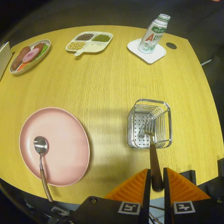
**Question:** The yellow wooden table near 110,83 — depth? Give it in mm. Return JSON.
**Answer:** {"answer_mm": 364}

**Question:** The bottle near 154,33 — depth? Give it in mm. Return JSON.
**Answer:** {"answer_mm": 311}

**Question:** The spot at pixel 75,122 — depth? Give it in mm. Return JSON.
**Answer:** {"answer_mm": 289}

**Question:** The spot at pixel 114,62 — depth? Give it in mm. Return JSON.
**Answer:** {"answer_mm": 398}

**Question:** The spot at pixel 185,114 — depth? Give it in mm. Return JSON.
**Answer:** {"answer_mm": 341}

